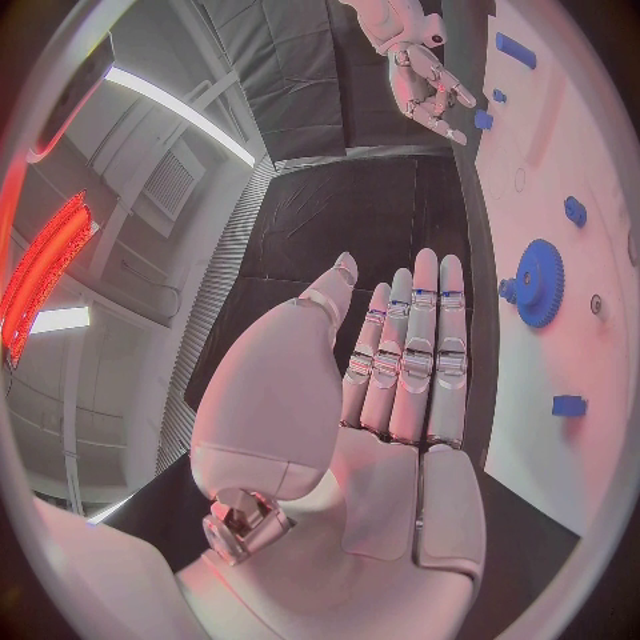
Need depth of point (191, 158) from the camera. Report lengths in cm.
142.1
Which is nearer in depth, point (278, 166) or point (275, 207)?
point (275, 207)
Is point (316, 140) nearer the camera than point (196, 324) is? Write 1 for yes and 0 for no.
1
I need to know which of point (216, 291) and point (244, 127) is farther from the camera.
point (244, 127)
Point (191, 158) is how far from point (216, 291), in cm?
150.6
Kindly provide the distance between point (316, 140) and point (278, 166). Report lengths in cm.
48.7
